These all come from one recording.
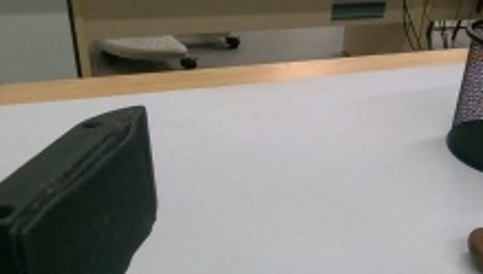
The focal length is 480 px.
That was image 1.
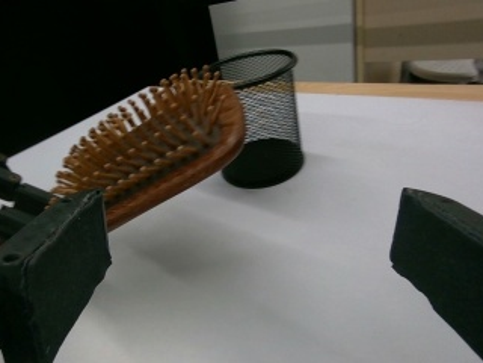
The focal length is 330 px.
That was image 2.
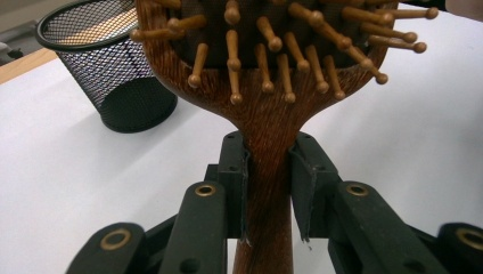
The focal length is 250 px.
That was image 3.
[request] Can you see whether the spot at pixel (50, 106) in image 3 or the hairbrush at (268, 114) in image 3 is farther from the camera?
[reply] the spot at pixel (50, 106) in image 3
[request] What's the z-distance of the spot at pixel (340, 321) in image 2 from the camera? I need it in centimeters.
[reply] The depth is 18 centimetres.
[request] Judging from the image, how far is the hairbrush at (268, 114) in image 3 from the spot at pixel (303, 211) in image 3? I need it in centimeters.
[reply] It's about 3 centimetres.
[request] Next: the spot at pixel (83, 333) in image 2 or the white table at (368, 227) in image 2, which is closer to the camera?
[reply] The spot at pixel (83, 333) in image 2 is nearer the lens.
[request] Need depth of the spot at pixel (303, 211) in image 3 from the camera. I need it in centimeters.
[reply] Around 8 centimetres.
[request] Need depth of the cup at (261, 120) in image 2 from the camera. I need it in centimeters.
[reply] About 26 centimetres.
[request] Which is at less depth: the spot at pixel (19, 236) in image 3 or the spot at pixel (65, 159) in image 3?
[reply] The closer one is the spot at pixel (19, 236) in image 3.
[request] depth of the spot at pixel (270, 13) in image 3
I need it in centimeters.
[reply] It's about 7 centimetres away.
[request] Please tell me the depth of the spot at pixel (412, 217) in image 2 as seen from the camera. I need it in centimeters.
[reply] Around 9 centimetres.
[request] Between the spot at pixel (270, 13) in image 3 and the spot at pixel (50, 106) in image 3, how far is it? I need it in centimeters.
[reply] About 31 centimetres, straight-line.
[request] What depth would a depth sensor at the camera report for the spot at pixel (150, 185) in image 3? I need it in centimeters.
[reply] Somewhere near 21 centimetres.
